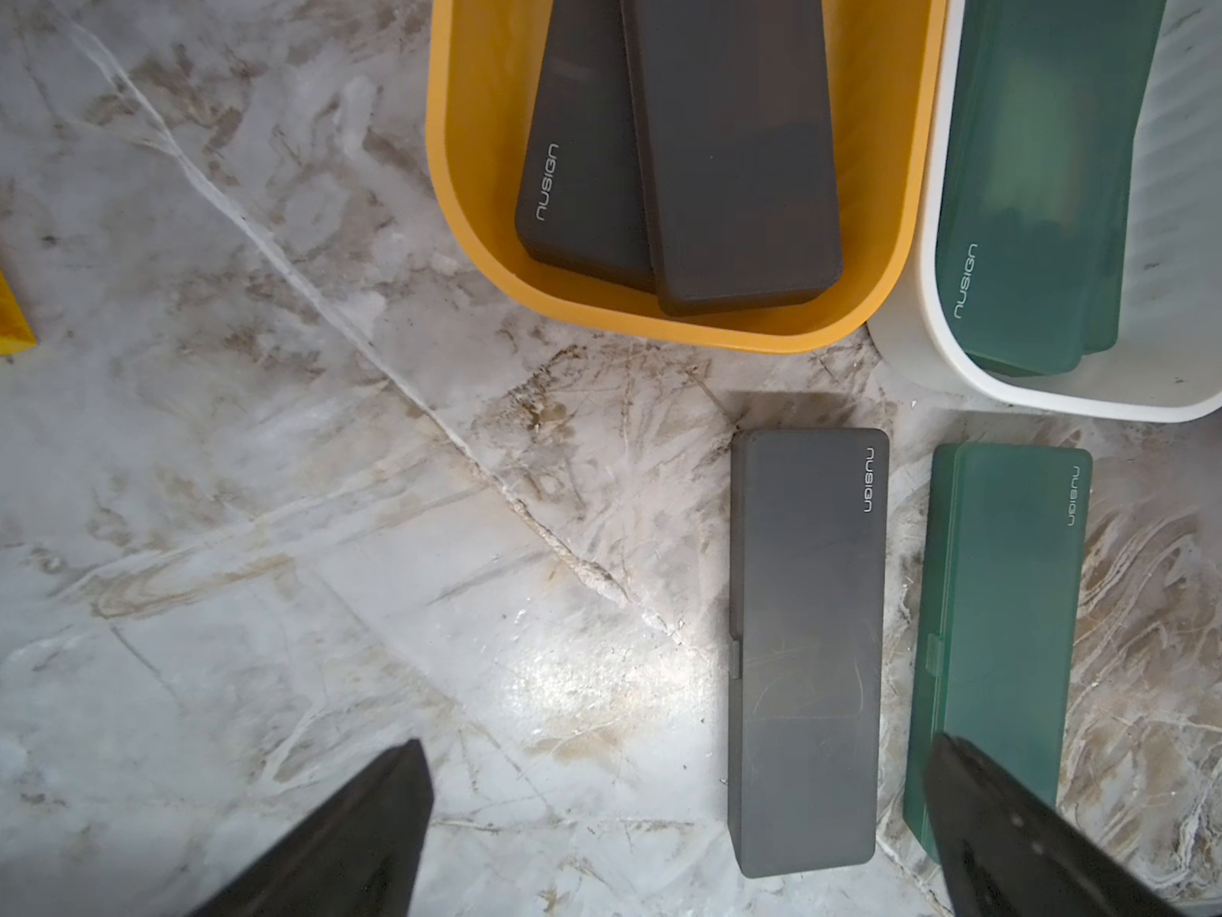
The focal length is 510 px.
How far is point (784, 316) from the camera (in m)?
0.196
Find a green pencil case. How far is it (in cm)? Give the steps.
Pixel: (1009, 494)
Opposite edges: (917, 647), (1070, 660)
Size in pixels = sqrt((1070 - 917)^2 + (660 - 647)^2) = 154 px
Physical size ≈ 7.3 cm
Distance = focal length * physical size / size in pixels = 510 * 7.3 / 154 = 24.2 cm
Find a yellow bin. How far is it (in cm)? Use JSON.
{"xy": [881, 36], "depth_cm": 20.2}
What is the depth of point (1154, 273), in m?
0.247
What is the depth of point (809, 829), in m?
0.238
